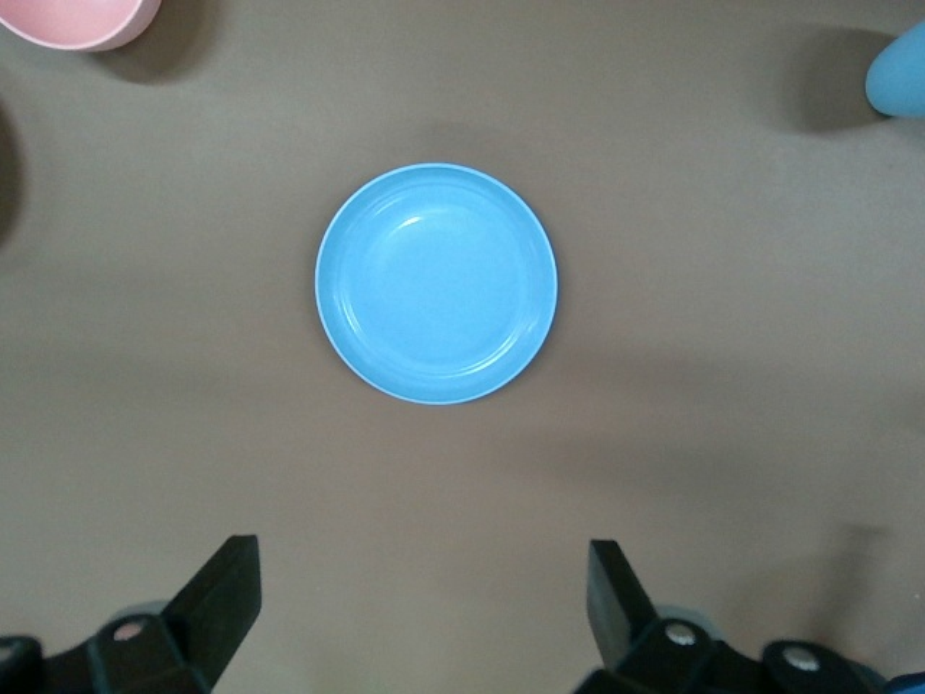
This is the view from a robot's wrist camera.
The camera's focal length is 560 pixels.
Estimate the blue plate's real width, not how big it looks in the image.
0.20 meters.
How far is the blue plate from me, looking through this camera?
0.47 meters.
